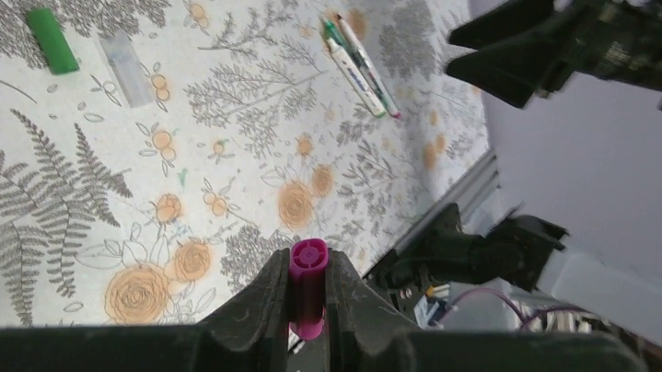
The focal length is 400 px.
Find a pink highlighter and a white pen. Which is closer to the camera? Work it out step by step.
Pink highlighter: at (308, 261), depth ≈ 12.3 cm
White pen: at (349, 69), depth ≈ 38.5 cm
Comparison: 12.3 < 38.5
Answer: pink highlighter
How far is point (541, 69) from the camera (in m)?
0.328
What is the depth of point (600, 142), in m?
0.626
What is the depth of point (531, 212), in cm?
73.8
